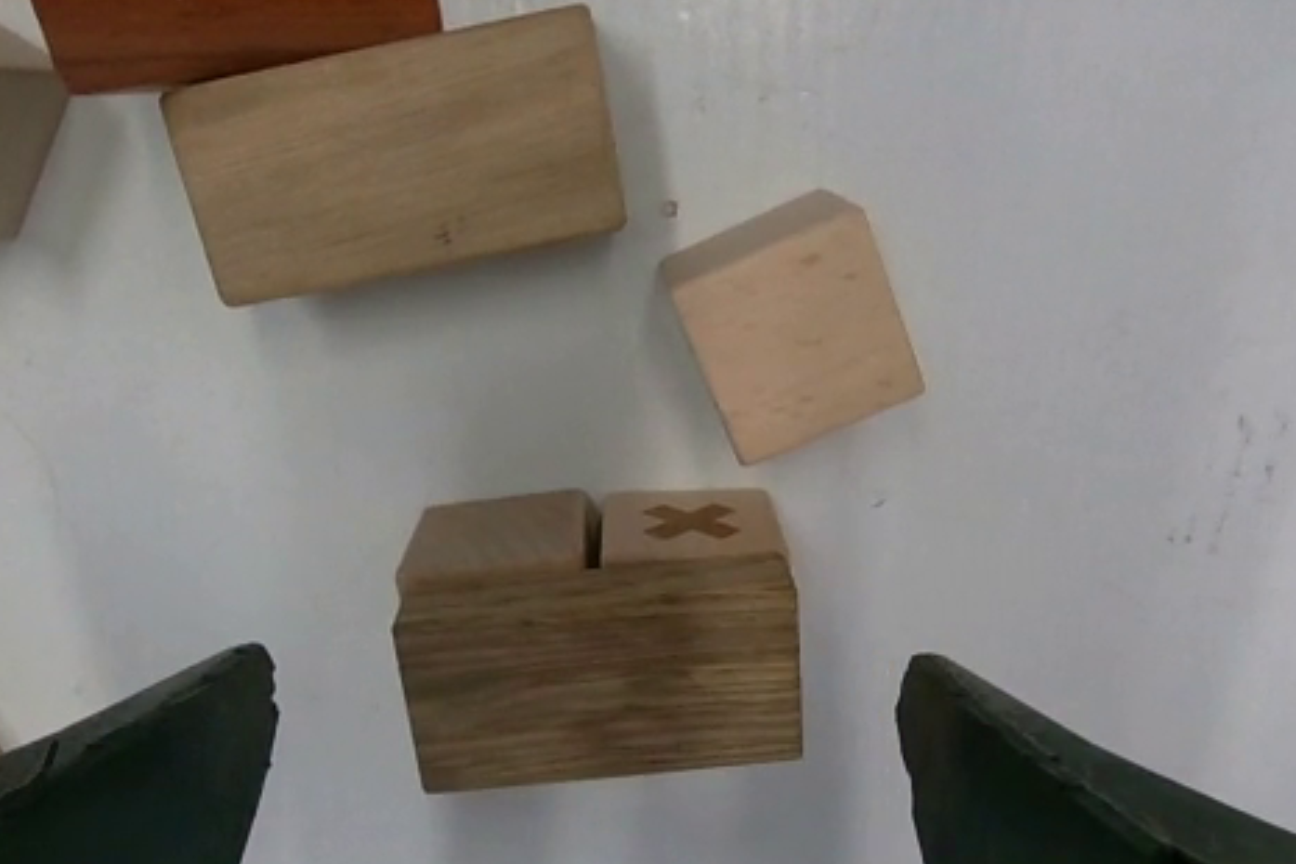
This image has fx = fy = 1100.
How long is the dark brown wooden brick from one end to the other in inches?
2
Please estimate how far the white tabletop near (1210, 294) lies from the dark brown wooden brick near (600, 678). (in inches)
5
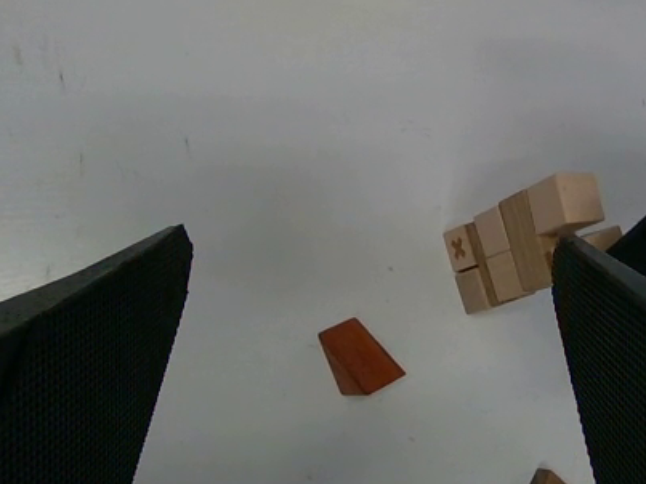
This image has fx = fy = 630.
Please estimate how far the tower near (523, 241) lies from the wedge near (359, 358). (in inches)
5
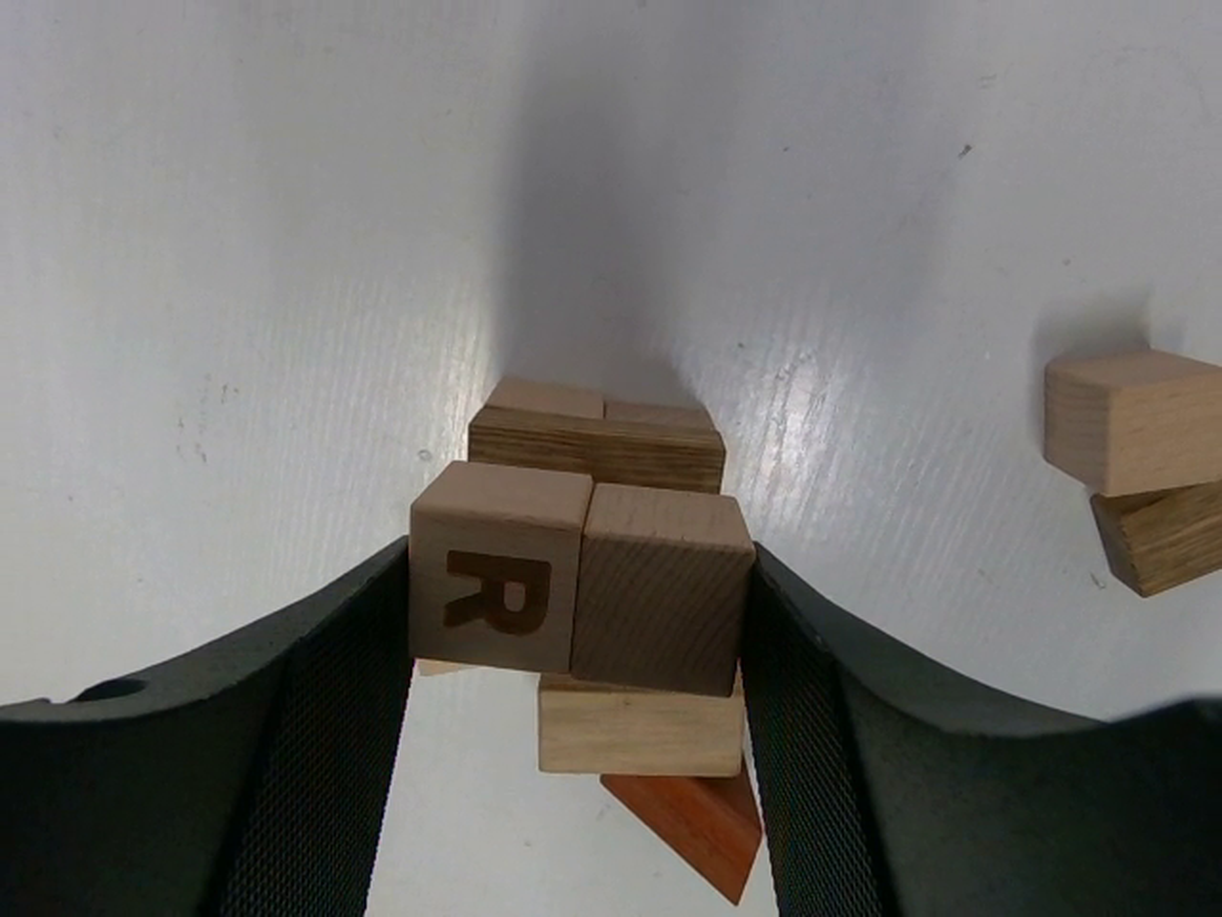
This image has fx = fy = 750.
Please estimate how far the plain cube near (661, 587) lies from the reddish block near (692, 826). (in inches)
5
